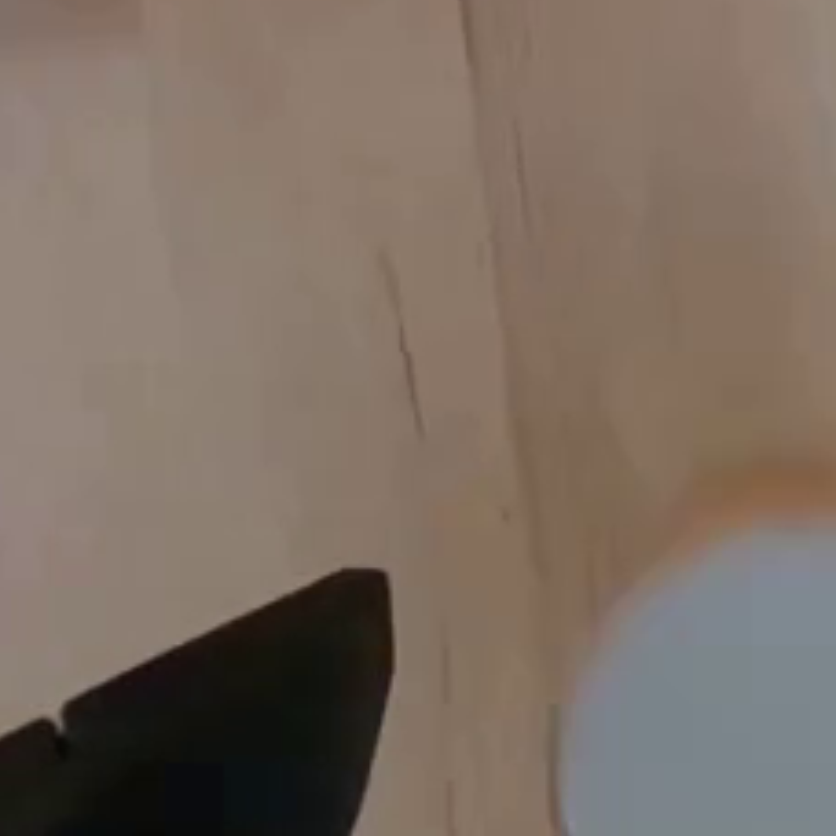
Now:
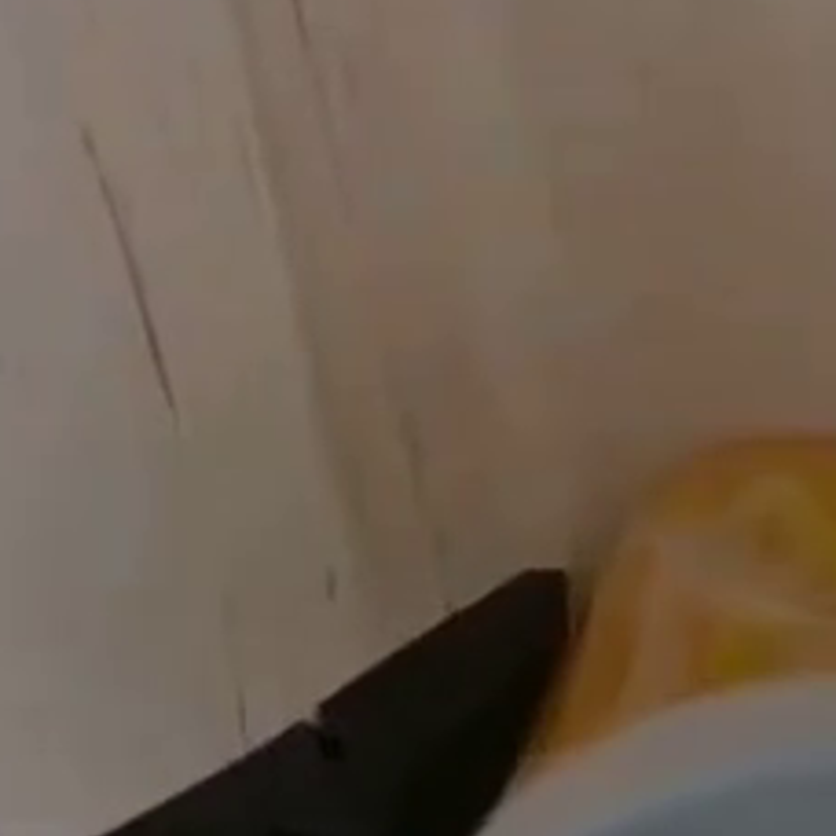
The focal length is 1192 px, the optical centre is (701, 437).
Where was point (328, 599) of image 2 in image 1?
[511, 571]
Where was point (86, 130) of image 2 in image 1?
[391, 276]
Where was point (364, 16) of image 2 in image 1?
[564, 217]
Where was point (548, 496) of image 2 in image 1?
[655, 509]
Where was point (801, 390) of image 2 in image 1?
[814, 447]
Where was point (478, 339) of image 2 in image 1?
[618, 409]
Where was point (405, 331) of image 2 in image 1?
[574, 403]
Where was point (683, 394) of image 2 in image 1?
[742, 447]
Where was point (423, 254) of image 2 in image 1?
[588, 357]
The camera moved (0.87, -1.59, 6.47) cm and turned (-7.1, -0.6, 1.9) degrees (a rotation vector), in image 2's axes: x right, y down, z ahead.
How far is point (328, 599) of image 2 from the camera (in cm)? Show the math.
Same point in image 1: (511, 571)
Lens distortion: small
With the camera's turn undone = (511, 571) rotated by (7.1, 0.6, -1.9) degrees = (527, 429)
Parallax in x = 527 - 328 = 199 px
Pixels from centre = 527 - 701 = -174 px
Depth = (focal length * move right - pixels from centre * move ahead) / parallax = (1192 * 0.87 - (-174) * 6.47) / 199 = (1037.04 - (-1125.78)) / 199 = 2162.82 / 199 = 10.9 cm
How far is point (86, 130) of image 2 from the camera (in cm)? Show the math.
Same point in image 1: (391, 276)
Lens distortion: small
With the camera's turn undone = (391, 276) rotated by (7.1, 0.6, -1.9) degrees = (389, 133)
Parallax in x = 389 - 86 = 303 px
Pixels from centre = 389 - 701 = -312 px
Depth = (focal length * move right - pixels from centre * move ahead) / parallax = (1192 * 0.87 - (-312) * 6.47) / 303 = (1037.04 - (-2018.64)) / 303 = 3055.68 / 303 = 10.1 cm
